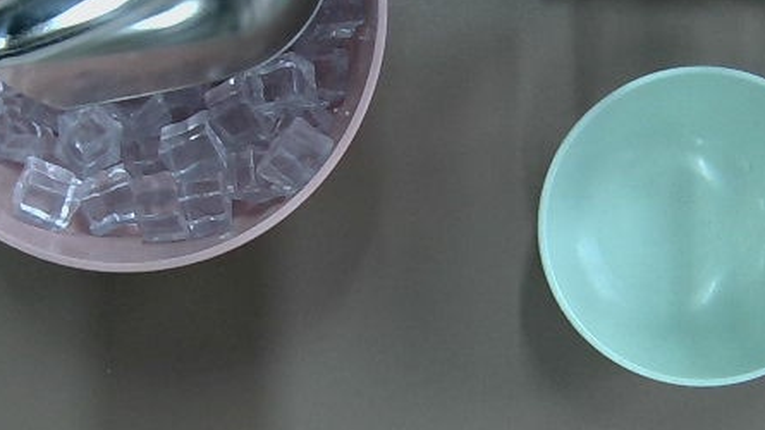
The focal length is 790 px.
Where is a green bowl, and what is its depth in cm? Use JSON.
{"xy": [702, 215], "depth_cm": 38.6}
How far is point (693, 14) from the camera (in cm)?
39.5
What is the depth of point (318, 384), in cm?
39.7
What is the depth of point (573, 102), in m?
0.396
